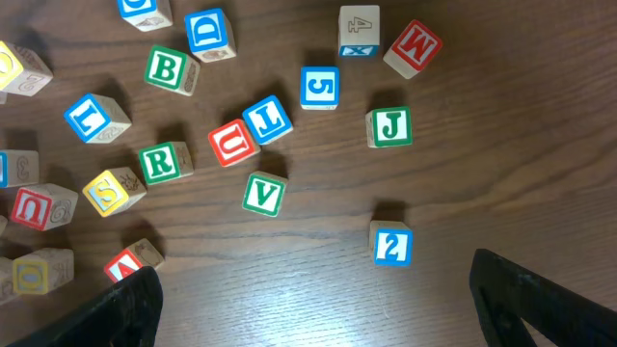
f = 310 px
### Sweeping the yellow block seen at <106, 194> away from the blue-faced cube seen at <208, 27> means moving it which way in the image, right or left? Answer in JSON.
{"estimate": "left"}

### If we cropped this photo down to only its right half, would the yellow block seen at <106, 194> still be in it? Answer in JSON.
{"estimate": "no"}

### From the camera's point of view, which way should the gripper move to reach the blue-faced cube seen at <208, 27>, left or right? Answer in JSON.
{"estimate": "left"}

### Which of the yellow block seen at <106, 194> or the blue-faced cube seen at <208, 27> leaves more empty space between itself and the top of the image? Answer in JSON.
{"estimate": "the yellow block"}

